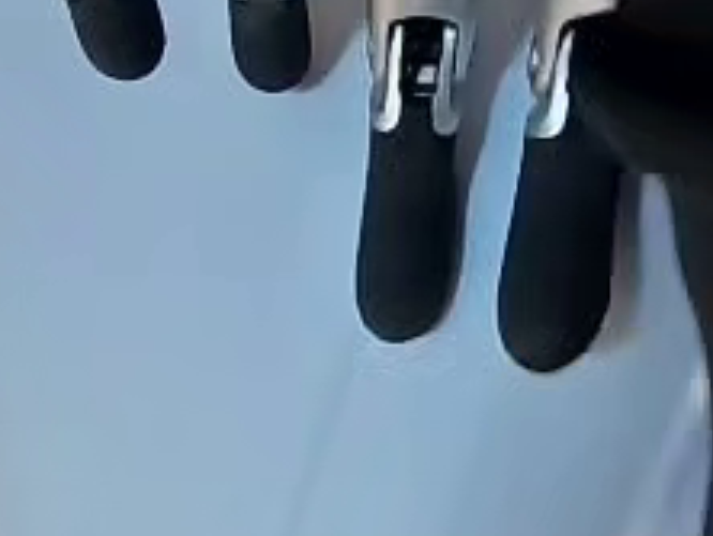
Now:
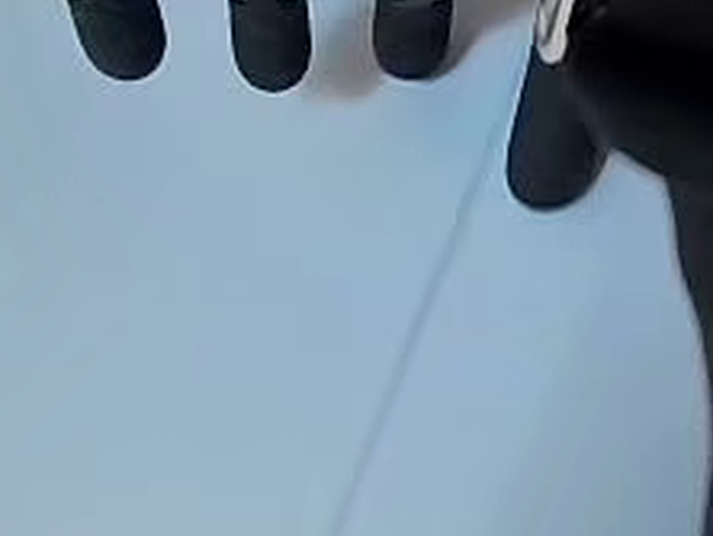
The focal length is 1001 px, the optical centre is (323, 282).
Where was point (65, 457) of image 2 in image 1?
[103, 247]
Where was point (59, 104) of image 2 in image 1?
out of view
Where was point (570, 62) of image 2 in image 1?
on the gripper
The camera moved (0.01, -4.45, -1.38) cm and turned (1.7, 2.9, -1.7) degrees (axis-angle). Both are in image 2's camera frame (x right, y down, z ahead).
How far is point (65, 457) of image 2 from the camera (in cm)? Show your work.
In image 1: (103, 247)
Lens distortion: small
Corrected for the turn = (103, 247) rotated by (-1.7, -2.9, 1.7) degrees = (50, 269)
Shift in y = 269 − 457 = -188 px
Pixels from centre = 269 − 282 = -13 px
Depth = (focal length × move down − pixels from centre × move ahead) / shift = (1001 × (-4.45) − (-13) × (-1.38)) / (-188) = (-4454.45 − 17.94) / (-188) = -4472.39 / (-188) = 23.8 cm
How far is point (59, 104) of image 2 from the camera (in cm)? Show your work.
In image 1: out of view, so can't triangulate
Depth ≈ 24.8 cm
